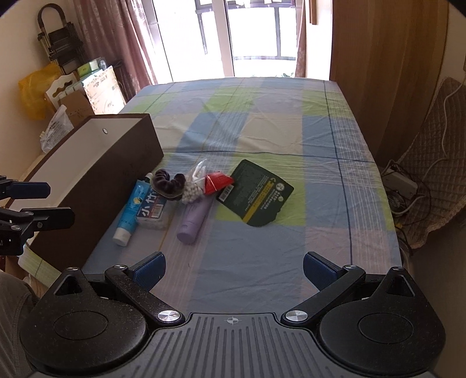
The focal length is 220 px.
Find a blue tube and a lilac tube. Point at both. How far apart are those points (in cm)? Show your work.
Blue tube: pixel (127, 225), depth ≈ 34.5 cm
Lilac tube: pixel (196, 210), depth ≈ 34.8 cm
Difference in the image plane ≈ 12.7 cm
Depth difference = 34.8 - 34.5 = 0.3 cm
Total distance = √(difference in the image plane² + depth difference²) = √(12.7² + 0.3²) = 12.7 cm
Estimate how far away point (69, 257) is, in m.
0.288
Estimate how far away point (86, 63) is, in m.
1.081
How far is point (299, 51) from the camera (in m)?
1.222
